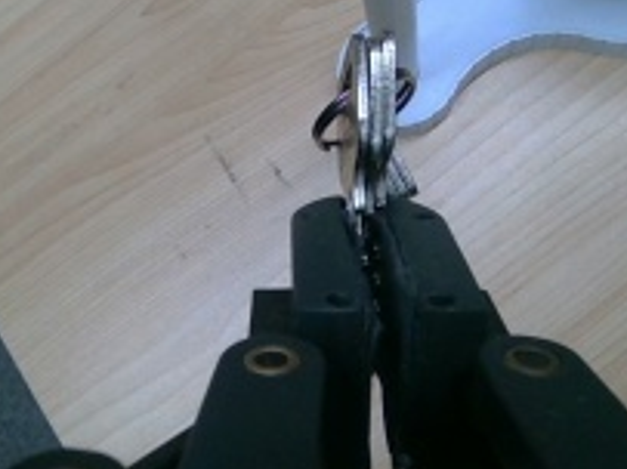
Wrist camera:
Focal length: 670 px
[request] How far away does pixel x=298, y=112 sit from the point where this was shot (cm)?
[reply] 33.7 centimeters
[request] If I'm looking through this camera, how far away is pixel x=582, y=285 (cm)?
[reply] 30.6 centimeters
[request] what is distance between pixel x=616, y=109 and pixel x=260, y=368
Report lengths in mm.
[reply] 290 millimeters
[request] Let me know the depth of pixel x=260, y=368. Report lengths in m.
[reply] 0.074 meters
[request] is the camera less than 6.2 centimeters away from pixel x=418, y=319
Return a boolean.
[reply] false
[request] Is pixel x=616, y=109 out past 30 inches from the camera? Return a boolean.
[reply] false
